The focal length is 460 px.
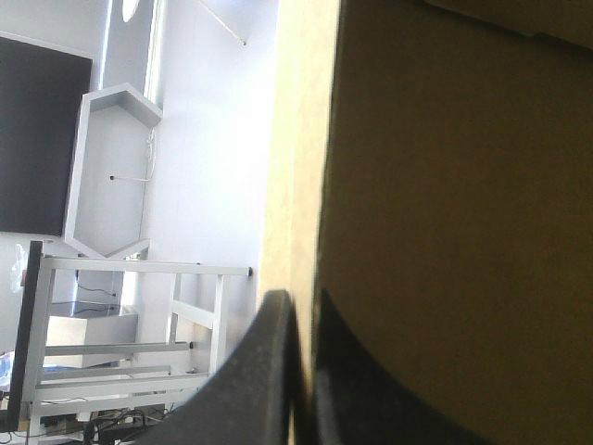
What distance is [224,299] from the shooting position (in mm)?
2649

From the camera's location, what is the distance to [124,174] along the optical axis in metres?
4.93

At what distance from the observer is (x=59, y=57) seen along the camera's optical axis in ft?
15.07

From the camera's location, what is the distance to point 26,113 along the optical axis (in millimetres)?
4355

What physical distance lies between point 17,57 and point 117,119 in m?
1.04

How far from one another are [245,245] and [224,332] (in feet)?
1.65

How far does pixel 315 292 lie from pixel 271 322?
12mm

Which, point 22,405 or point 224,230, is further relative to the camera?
point 224,230

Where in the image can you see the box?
(445, 232)

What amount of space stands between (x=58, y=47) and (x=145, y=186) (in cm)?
160.0

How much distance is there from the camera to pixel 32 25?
4499 millimetres

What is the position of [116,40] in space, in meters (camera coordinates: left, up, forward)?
(1.889, 1.713, 4.955)

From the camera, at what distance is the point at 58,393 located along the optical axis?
2.05 meters

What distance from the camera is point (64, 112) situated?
14.889 ft

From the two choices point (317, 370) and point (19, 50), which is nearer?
point (317, 370)

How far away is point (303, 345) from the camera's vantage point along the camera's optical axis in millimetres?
92

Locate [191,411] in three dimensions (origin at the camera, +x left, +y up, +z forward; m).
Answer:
(0.015, -0.031, 0.067)

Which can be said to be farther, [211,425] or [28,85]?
[28,85]
